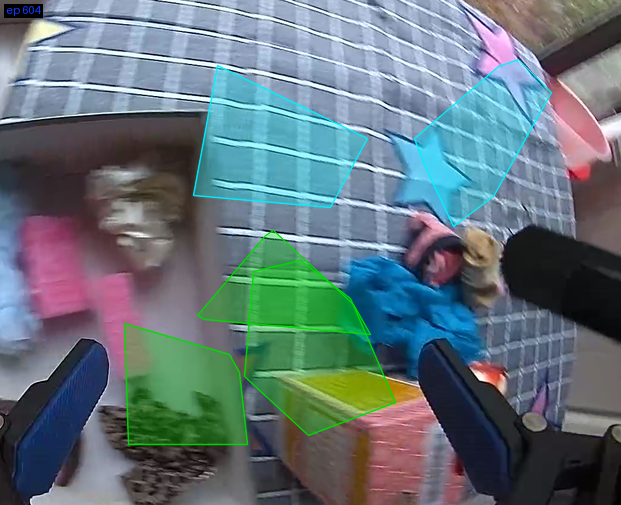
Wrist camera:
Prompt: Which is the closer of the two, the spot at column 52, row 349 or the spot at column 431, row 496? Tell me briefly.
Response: The spot at column 431, row 496, I think.

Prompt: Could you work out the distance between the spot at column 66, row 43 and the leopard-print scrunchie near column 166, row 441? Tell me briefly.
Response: 35.4 cm

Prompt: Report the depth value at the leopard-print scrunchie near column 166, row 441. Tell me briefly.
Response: It's 23.3 cm away.

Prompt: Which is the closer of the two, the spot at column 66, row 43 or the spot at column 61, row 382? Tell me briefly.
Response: The spot at column 61, row 382 is the nearer one.

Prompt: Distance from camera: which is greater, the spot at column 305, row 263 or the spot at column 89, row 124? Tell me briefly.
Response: Probably the spot at column 305, row 263.

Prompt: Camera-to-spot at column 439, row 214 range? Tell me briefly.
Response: It's roughly 41.4 cm from the lens.

